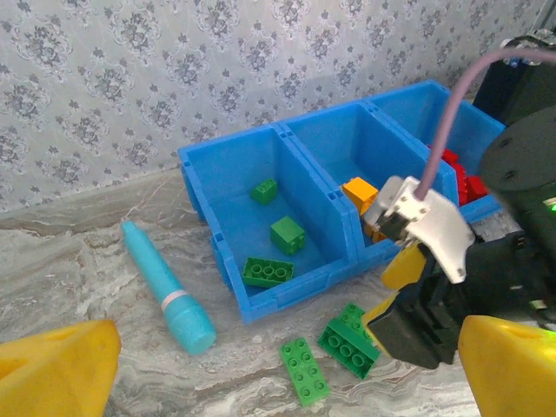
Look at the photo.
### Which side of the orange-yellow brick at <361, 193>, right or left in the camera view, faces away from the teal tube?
right

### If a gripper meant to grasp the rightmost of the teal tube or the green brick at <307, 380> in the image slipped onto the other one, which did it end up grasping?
the teal tube

